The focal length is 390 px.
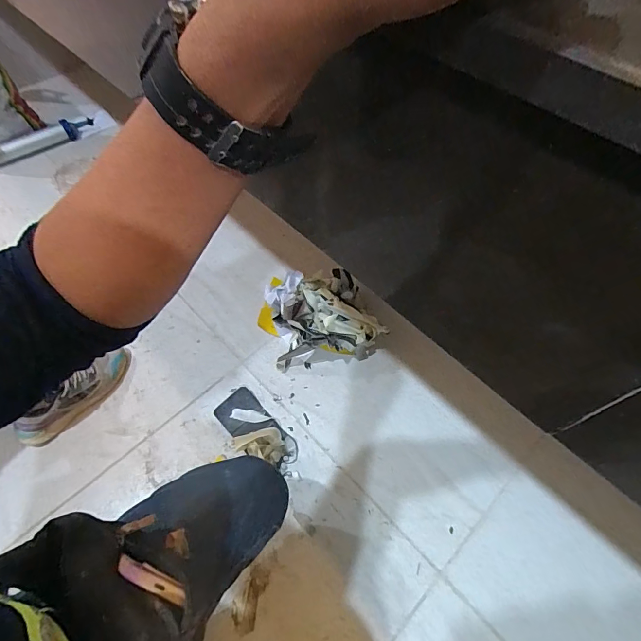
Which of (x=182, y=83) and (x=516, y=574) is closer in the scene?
(x=182, y=83)

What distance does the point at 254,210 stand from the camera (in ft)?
3.559

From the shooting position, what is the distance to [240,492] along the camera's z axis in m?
0.570

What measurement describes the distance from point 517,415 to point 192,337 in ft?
2.630

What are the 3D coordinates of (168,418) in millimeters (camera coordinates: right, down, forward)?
(-345, 222, 877)

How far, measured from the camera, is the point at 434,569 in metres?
0.741

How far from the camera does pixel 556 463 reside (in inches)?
32.66

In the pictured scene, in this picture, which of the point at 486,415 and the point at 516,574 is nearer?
the point at 516,574

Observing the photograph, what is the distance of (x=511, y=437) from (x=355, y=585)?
466 millimetres

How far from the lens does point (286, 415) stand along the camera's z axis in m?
0.890

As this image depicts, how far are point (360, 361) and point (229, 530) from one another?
516 millimetres

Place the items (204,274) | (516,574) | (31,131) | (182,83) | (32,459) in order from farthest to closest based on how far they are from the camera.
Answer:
(31,131), (204,274), (32,459), (516,574), (182,83)

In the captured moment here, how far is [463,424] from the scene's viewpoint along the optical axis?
89.2 centimetres

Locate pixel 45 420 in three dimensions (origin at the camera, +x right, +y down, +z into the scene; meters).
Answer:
(-0.577, 0.211, 0.811)

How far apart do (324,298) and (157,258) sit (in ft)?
2.303

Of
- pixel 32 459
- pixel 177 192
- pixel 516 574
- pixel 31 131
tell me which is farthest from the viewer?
pixel 31 131

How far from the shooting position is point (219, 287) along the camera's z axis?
1.072 metres

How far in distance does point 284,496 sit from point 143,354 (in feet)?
1.817

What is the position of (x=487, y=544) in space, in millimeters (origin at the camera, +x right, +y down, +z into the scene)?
(327, 441, 759)

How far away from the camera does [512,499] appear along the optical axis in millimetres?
799

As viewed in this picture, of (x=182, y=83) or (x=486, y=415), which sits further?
(x=486, y=415)

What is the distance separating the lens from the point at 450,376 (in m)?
0.954

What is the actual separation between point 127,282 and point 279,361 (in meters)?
0.712
